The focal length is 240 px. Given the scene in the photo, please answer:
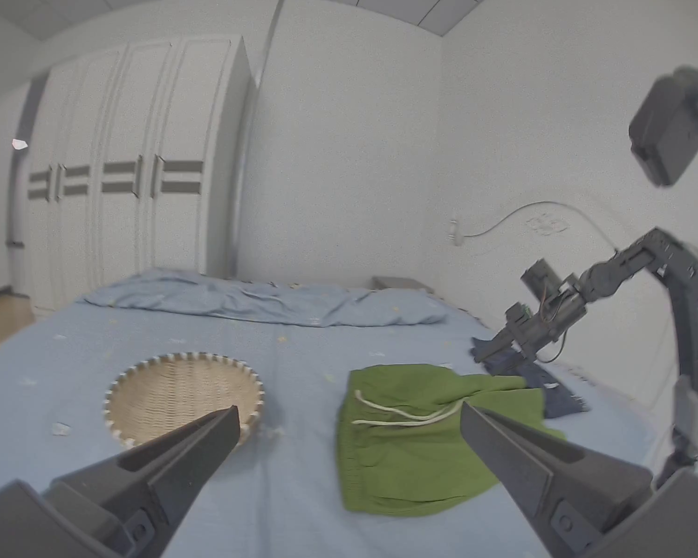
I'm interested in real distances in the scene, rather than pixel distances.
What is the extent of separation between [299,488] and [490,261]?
132.9 cm

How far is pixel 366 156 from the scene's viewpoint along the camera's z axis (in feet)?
6.058

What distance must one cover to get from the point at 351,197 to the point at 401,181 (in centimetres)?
46.4

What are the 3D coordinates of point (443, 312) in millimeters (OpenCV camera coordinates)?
(451, 156, 1104)

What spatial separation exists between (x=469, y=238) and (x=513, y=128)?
2.302ft

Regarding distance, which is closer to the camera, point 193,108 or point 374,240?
point 193,108

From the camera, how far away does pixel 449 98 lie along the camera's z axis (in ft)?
5.470

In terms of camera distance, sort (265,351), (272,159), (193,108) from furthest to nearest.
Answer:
(272,159) > (193,108) > (265,351)

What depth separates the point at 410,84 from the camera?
1.767m

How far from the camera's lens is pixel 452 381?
0.498m

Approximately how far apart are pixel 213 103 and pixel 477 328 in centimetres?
184.1

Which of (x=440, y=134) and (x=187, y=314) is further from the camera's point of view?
(x=440, y=134)

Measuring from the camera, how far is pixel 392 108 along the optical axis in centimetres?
179.0

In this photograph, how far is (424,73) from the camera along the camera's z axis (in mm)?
1766

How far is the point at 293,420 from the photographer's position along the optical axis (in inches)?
16.29

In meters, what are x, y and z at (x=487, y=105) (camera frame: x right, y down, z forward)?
(0.898, -1.145, 1.257)

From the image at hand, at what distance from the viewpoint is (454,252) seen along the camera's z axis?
1550 mm

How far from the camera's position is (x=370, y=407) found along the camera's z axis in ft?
1.362

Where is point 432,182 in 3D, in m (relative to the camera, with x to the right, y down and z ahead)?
(0.711, -0.831, 1.947)

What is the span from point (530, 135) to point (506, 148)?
0.175 meters

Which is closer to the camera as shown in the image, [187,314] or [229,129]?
[187,314]

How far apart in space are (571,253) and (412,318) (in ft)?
2.415

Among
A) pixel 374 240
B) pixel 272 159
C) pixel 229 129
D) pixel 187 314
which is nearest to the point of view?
pixel 187 314
